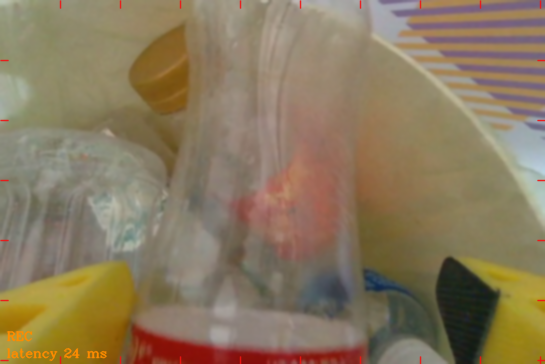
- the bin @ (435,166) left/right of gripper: right
